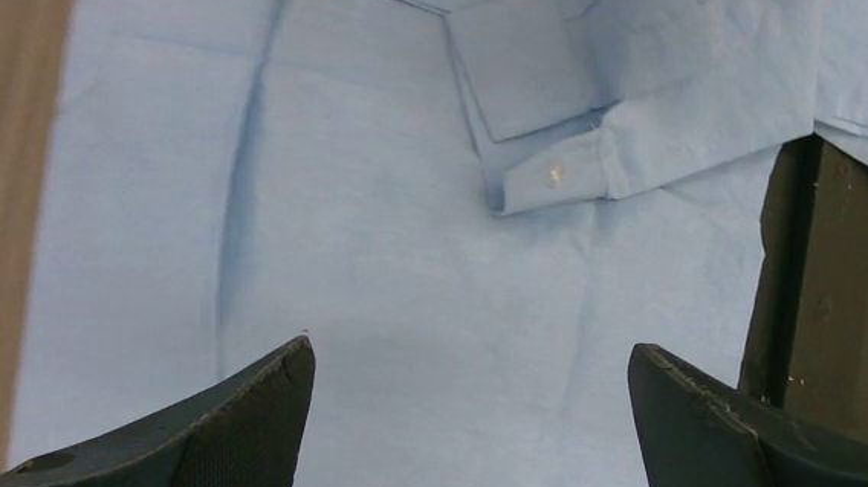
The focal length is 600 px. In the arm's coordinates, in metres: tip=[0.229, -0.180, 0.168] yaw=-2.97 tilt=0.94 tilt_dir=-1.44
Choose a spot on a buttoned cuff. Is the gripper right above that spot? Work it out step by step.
Buttoned cuff: pixel (550, 173)
Where the gripper would land: (461, 335)
Error right in the picture ≈ 0.045 m
Error up in the picture ≈ 0.083 m
Picture right, in the arm's axes = (cos(yaw), sin(yaw)) = (cos(-2.97), sin(-2.97)) = (-0.985, -0.171)
Picture up, in the arm's axes = (-sin(yaw), cos(yaw)) = (0.171, -0.985)
Move = error right × picture right + error up × picture up = 0.045 × (-0.985, -0.171) + 0.083 × (0.171, -0.985) = (-0.030, -0.089) m
Goal = tip + move = (0.229, -0.180) + (-0.030, -0.089) = (0.199, -0.269) m
Length of the move = √((-0.030)² + (-0.089)²) = 0.094 m
Lined up (within 0.02 m)? 0.094 ≥ 0.02, so no
